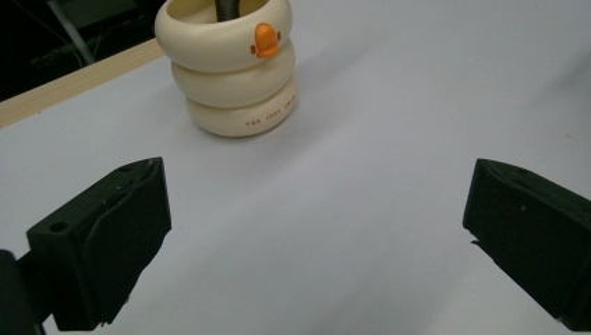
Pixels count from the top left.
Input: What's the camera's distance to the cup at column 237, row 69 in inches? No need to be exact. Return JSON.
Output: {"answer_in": 8}
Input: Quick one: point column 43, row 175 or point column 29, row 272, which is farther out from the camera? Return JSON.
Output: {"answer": "point column 43, row 175"}
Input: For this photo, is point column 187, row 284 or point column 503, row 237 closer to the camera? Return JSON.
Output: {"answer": "point column 503, row 237"}
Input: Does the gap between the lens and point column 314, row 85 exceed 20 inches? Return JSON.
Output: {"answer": false}
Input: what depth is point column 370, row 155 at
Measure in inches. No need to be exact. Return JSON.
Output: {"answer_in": 10}
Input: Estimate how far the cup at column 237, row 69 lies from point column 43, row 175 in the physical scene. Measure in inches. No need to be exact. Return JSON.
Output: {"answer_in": 7}
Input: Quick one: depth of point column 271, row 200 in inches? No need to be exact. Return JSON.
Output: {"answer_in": 9}
